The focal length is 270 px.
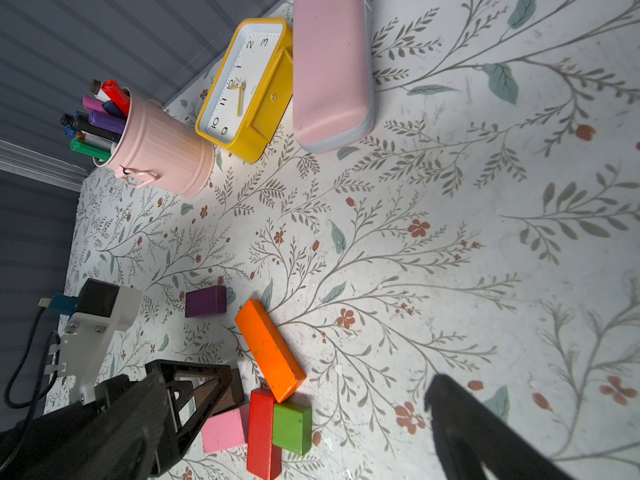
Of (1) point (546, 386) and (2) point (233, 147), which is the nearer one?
(1) point (546, 386)

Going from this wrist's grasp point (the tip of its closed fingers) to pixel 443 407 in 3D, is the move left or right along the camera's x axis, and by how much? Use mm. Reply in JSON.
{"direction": "right", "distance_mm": 46}

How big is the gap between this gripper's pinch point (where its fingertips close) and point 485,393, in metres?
0.143

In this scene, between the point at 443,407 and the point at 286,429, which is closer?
the point at 443,407

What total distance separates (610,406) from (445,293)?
0.090m

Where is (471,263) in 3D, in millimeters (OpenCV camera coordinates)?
(104, 15, 195)

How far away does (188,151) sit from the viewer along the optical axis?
33.9cm

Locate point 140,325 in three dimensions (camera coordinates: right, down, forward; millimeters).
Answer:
(-274, 122, 392)

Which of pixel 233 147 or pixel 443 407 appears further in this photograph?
pixel 233 147

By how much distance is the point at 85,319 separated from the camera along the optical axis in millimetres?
205

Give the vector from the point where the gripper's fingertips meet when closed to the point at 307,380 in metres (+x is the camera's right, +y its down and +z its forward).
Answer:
(-0.005, 0.067, 0.144)

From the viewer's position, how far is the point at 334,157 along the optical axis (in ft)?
0.889

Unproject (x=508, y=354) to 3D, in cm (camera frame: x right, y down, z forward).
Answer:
(11.5, 6.6, 17.6)

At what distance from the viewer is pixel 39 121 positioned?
0.534 m

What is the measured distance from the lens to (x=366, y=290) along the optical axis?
229 mm

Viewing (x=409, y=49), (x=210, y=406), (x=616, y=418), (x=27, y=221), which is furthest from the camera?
(x=27, y=221)

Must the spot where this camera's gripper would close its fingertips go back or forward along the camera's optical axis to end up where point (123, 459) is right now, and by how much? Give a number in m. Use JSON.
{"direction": "back", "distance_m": 0.022}

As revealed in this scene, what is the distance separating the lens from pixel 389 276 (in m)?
0.222

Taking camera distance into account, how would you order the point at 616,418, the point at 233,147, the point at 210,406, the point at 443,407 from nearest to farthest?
1. the point at 443,407
2. the point at 616,418
3. the point at 210,406
4. the point at 233,147

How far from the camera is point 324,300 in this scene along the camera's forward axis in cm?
24.7

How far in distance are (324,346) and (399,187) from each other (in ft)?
0.469

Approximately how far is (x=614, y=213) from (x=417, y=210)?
106mm

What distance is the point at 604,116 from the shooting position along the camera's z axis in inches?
6.89

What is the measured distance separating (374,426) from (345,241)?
136mm

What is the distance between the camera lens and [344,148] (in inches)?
10.48

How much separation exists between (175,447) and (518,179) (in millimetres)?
288

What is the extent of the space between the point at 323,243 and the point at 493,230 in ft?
0.438
